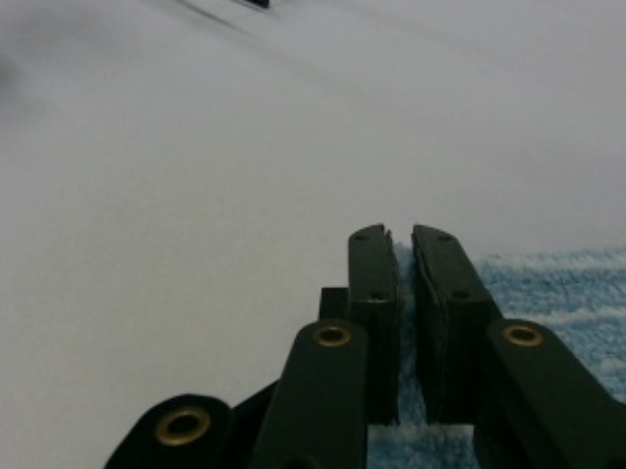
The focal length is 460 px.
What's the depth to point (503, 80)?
217mm.
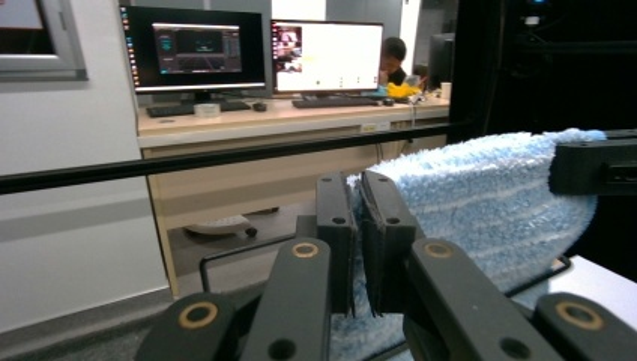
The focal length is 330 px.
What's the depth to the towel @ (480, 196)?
137mm.
